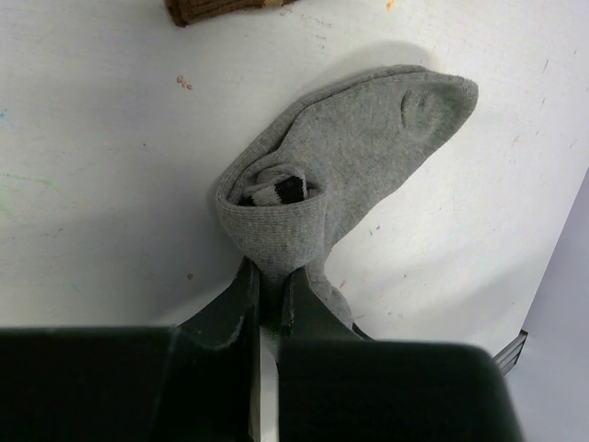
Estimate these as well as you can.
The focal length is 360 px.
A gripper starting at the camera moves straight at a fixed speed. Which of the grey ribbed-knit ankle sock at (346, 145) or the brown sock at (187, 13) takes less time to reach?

the brown sock

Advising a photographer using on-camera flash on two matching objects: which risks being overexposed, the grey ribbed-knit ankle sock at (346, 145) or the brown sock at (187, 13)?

the brown sock

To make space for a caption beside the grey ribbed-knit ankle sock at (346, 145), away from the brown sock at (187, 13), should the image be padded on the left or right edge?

right

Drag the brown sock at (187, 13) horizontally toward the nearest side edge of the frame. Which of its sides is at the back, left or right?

right

